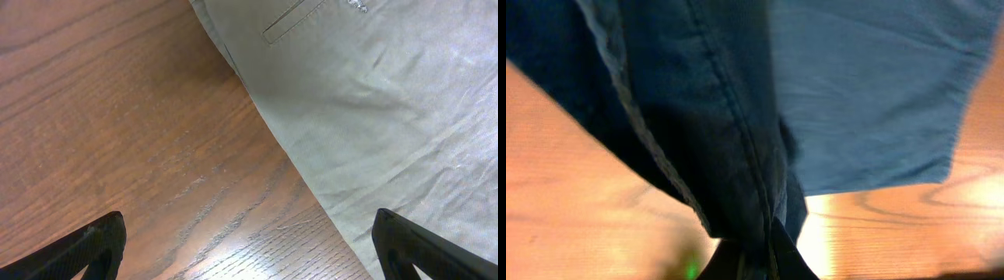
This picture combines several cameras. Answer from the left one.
The pocket slit near (288,19) — how much sideways and how much up or down to line up? Report lengths in centimeters.
Answer: To line the gripper up with the pocket slit near (288,19), it should move 3.0 cm right and 7.5 cm up.
